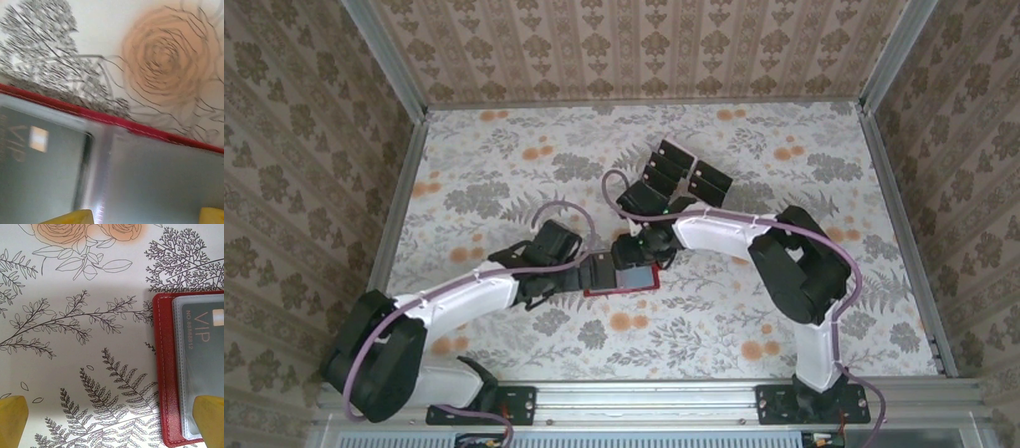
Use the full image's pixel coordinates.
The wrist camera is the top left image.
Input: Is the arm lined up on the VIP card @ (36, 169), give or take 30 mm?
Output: No
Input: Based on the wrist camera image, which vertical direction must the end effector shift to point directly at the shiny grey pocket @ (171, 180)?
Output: Up
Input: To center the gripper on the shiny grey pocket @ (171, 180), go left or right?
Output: Right
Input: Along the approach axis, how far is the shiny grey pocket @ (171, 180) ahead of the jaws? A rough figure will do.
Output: 7 mm
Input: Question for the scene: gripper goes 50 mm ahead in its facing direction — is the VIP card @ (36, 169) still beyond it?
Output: No
